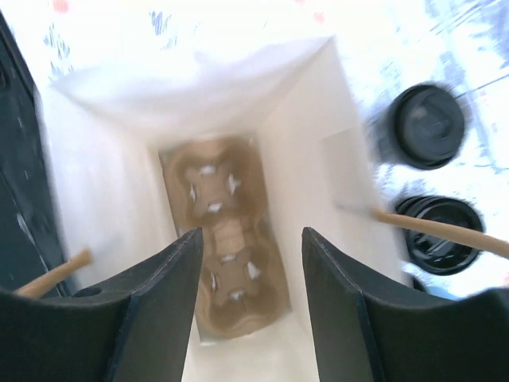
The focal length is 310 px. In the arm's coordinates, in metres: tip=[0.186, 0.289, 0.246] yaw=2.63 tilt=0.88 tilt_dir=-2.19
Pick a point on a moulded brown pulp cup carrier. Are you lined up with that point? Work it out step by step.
Moulded brown pulp cup carrier: pixel (215, 181)
Going straight down, the gripper lands at: (228, 211)
Gap right in the image ≈ -0.016 m
Gap up in the image ≈ 0.035 m
Image right, in the arm's axes = (cos(yaw), sin(yaw)) = (cos(2.63), sin(2.63)) = (-0.872, 0.490)
Image up, in the arm's axes = (-sin(yaw), cos(yaw)) = (-0.490, -0.872)
Move = gap right * image right + gap up * image up = -0.016 * (-0.872, 0.490) + 0.035 * (-0.490, -0.872) = (-0.003, -0.038) m
New position = tip + move = (0.186, 0.289) + (-0.003, -0.038) = (0.183, 0.251) m
Length of the move = sqrt((-0.003)^2 + (-0.038)^2) = 0.038 m
Lined up (within 0.02 m)? 0.038 >= 0.02, so no
